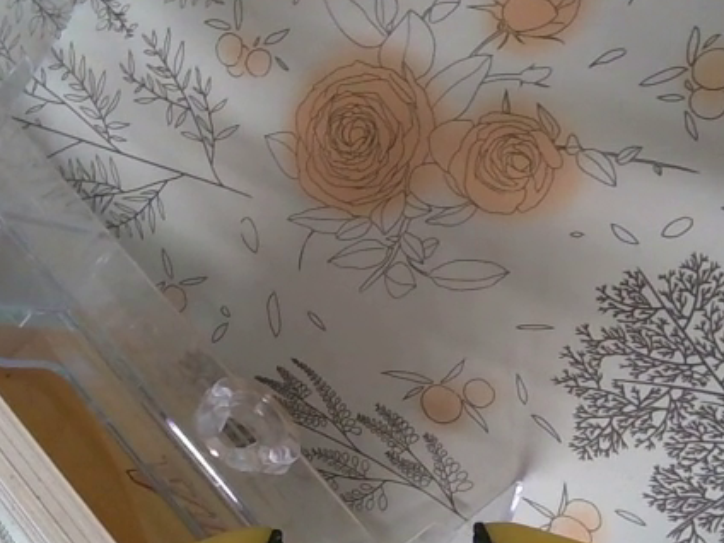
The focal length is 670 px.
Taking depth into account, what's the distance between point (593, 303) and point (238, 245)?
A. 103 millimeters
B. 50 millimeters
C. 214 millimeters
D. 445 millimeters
A. 103 millimeters
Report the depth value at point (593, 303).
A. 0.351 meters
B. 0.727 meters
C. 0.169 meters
C. 0.169 meters
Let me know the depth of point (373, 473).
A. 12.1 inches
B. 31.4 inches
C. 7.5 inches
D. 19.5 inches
C. 7.5 inches
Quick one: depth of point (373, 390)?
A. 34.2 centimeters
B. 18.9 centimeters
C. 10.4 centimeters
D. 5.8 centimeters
B. 18.9 centimeters
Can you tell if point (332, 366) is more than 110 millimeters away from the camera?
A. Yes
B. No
A. Yes
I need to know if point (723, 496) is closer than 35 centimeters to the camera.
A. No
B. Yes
B. Yes
